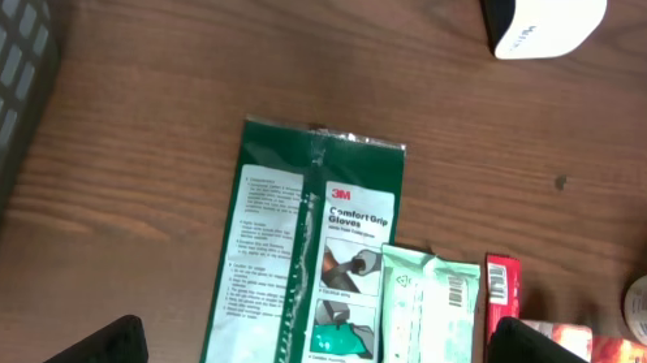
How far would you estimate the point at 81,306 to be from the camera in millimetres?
306

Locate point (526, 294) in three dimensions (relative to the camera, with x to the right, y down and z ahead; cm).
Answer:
(17.3, 9.7, 36.0)

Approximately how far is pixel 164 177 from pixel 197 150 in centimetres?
3.4

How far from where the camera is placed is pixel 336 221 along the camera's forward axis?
0.34 meters

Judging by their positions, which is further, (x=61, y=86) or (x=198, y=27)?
(x=198, y=27)

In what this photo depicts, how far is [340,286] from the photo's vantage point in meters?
0.33

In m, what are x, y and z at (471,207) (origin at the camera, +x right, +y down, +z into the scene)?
(0.130, 0.023, 0.373)

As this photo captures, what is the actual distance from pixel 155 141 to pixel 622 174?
0.43 meters

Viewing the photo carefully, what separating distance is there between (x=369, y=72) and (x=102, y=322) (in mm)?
303

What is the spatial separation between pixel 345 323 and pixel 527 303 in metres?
0.16

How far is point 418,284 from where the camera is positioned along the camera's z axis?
0.33m

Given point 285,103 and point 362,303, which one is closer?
point 362,303

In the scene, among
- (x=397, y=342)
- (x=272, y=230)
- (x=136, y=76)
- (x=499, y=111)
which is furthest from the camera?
(x=499, y=111)

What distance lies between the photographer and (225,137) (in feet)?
1.17

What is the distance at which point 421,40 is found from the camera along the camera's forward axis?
1.342 feet

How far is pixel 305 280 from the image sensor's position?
323mm

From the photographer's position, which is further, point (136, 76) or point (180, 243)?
point (136, 76)

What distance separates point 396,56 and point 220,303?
0.883 ft

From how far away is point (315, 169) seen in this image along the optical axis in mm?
354

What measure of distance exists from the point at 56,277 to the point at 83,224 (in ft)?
0.14

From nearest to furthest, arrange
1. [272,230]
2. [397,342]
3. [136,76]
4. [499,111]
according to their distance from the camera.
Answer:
1. [397,342]
2. [272,230]
3. [136,76]
4. [499,111]

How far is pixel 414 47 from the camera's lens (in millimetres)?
406

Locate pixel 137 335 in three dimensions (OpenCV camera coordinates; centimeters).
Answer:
(-4.1, 3.4, 9.2)
